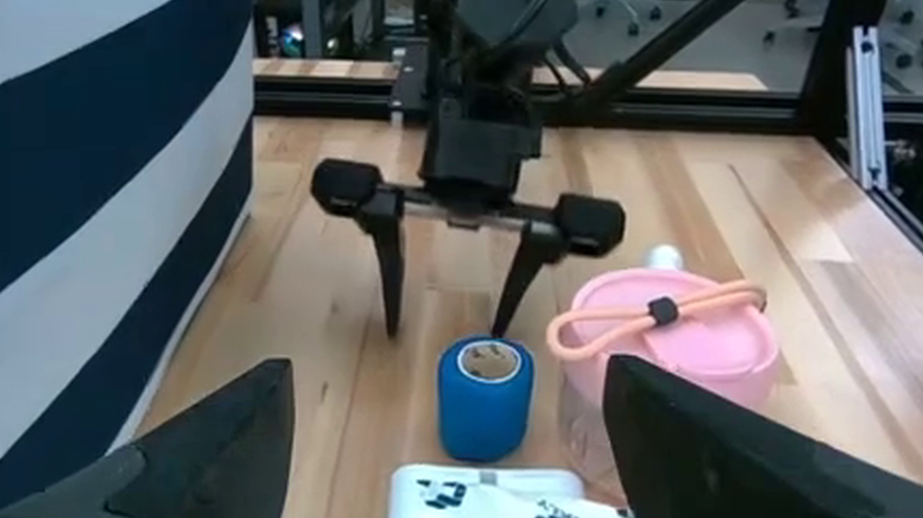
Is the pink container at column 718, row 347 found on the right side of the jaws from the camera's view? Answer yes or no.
yes
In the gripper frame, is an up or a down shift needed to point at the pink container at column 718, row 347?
down
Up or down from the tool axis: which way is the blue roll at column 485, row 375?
down
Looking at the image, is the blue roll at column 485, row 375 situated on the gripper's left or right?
right
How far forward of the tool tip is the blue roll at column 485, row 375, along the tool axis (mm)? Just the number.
212
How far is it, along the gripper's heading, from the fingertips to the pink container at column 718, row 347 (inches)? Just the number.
7
